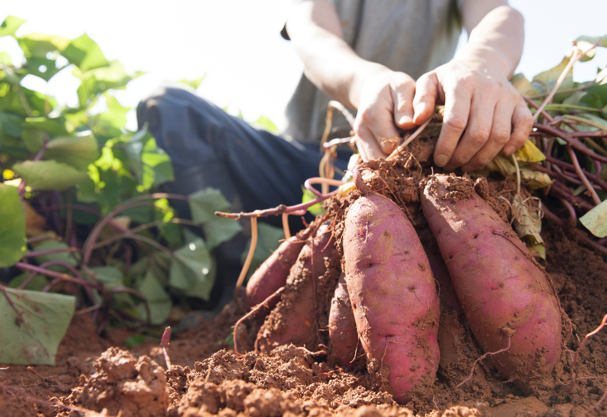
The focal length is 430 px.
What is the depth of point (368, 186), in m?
0.383
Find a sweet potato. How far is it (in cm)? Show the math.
Position in the image: (495, 279)
Edges: (438, 175), (544, 374)
Size in the image = √((544 - 438)² + (374 - 175)²) = 225 px
Physical size ≈ 18.2 cm
Depth = focal length · physical size / size in the image = 430 · 18.2 / 225 = 34.8 cm
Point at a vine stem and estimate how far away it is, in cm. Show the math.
Position in the image: (279, 208)
Edges: (215, 215), (339, 191)
Size in the image = √((339 - 215)² + (215 - 191)²) = 126 px
Physical size ≈ 12.5 cm
Depth = focal length · physical size / size in the image = 430 · 12.5 / 126 = 42.7 cm
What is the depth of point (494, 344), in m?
0.339
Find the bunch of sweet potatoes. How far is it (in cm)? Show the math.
Position in the image: (409, 289)
Edges: (250, 284), (556, 299)
Size in the image = √((556 - 250)² + (299 - 284)²) = 306 px
Physical size ≈ 24.9 cm
Depth = focal length · physical size / size in the image = 430 · 24.9 / 306 = 35.0 cm
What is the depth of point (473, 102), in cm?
38.7
